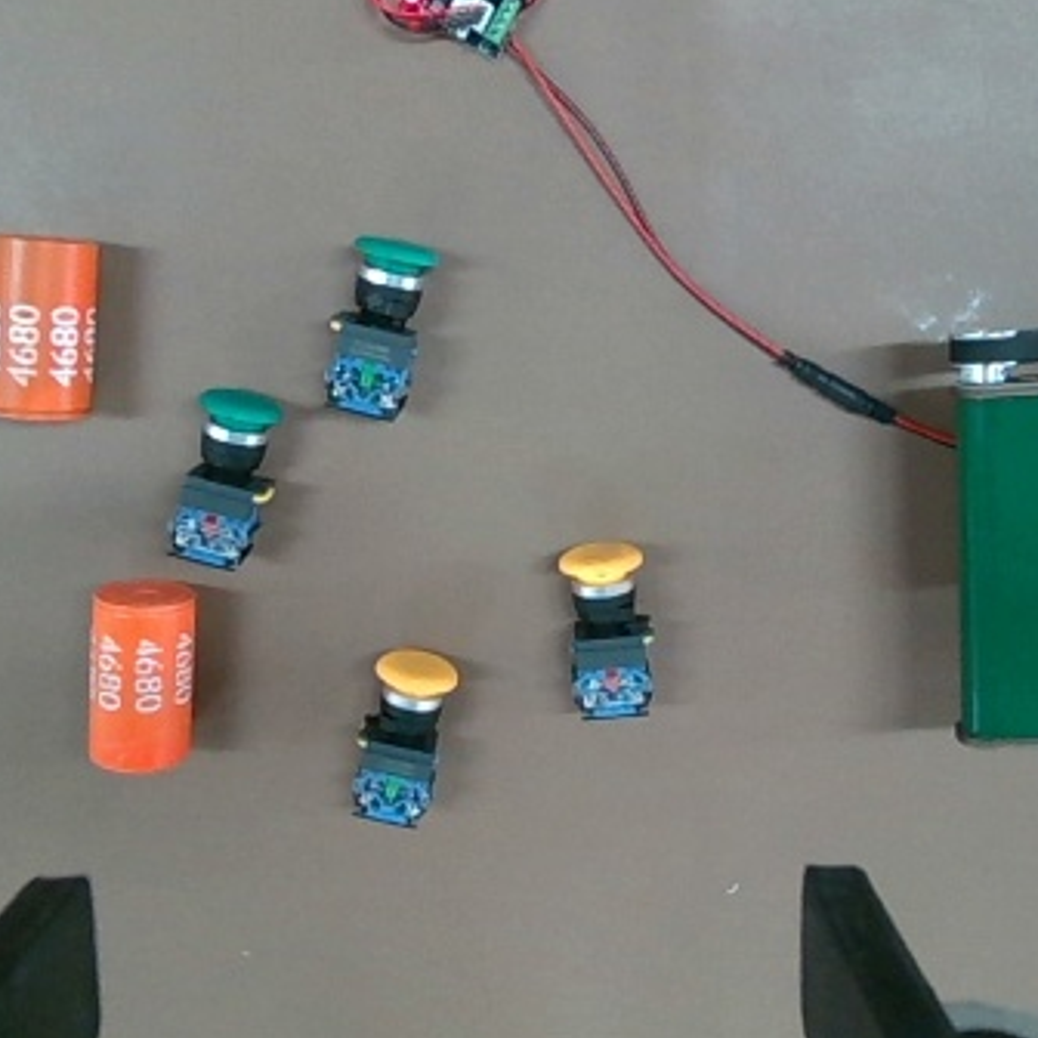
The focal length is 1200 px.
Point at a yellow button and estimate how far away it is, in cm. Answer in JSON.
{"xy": [409, 671], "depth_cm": 56.2}
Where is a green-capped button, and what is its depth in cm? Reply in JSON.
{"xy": [236, 409], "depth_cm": 53.7}
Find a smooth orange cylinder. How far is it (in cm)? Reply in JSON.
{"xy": [38, 279], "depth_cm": 51.8}
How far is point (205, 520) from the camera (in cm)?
54.5
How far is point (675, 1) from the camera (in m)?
0.532
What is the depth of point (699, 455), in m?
0.565
